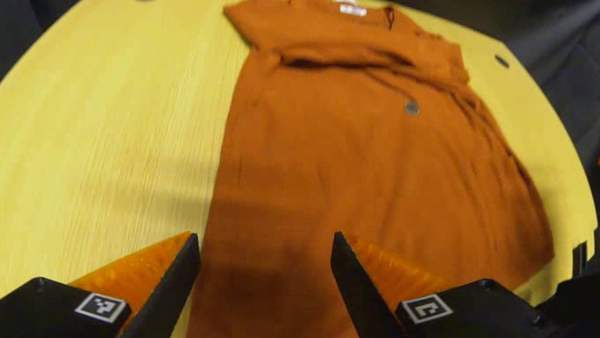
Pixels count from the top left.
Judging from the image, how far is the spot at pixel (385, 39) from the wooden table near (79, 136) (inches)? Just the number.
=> 15.2
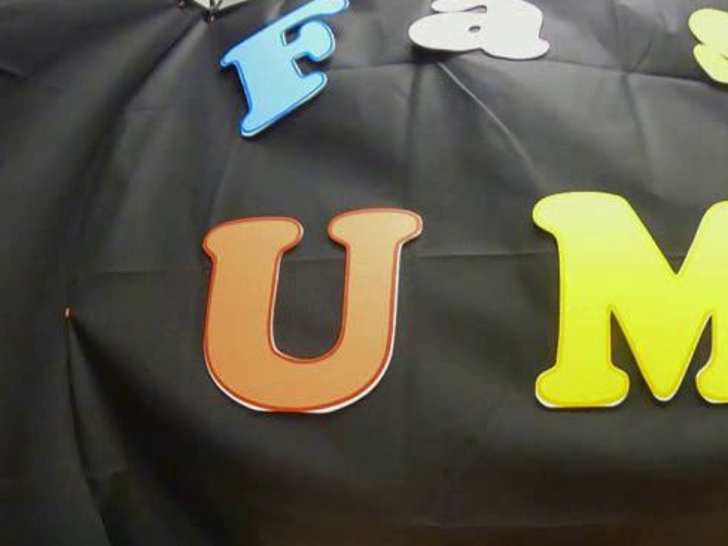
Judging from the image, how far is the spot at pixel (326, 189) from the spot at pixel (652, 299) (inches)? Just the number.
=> 18.0
